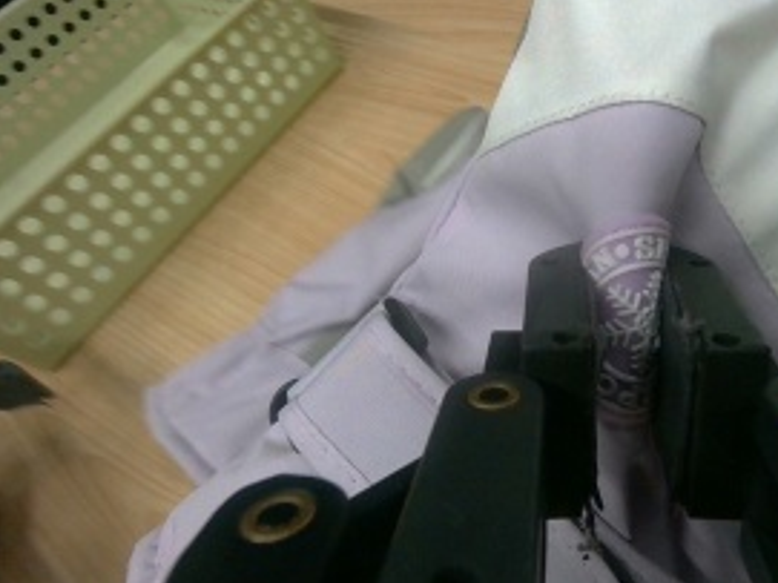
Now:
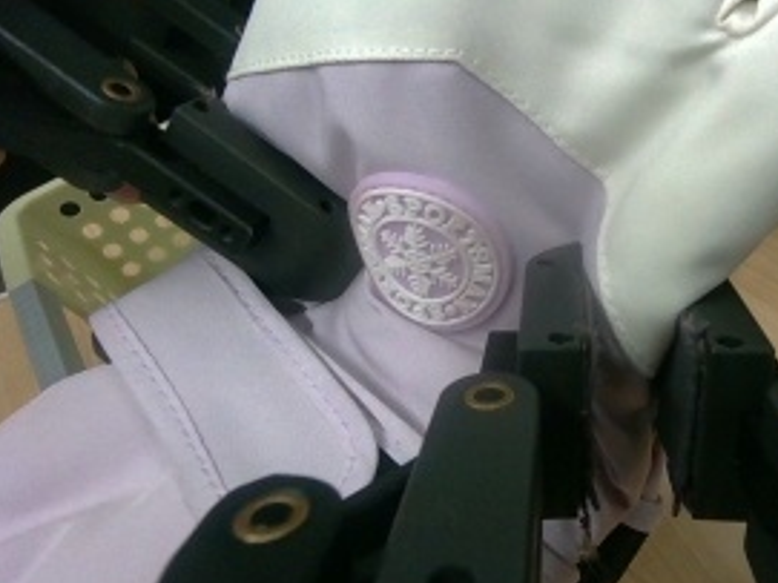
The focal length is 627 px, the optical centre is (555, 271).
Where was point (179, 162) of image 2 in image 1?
moved
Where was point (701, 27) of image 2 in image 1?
moved
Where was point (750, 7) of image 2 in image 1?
moved
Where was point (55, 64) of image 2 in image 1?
out of view
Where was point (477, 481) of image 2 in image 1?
on the gripper
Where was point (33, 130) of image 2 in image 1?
moved
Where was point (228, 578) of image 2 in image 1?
on the gripper
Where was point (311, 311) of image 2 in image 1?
out of view
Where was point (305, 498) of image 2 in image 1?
on the gripper
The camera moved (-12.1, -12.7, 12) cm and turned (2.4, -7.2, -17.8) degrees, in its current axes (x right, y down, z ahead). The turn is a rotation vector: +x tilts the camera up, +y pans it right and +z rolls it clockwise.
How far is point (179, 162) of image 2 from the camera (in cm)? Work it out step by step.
Match in image 1: it moved, so can't triangulate
Depth: about 10.7 cm
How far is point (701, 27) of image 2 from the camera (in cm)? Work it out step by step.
Match in image 1: it moved, so can't triangulate
Depth: about 8.0 cm
